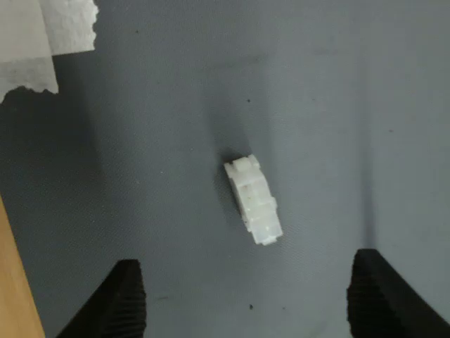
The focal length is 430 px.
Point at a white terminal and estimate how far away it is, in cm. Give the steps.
Location: (253, 201)
Edge pixels: (240, 157), (271, 243)
Span in pixels = √((271 − 240)² + (243 − 157)²) = 91 px
Real span ≈ 3.0 cm
Depth = focal length × real span ÷ span in pixels = 430 × 3.0 ÷ 91 = 14.2 cm
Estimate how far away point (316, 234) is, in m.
0.168
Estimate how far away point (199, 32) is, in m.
0.144
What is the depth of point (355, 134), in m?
0.159
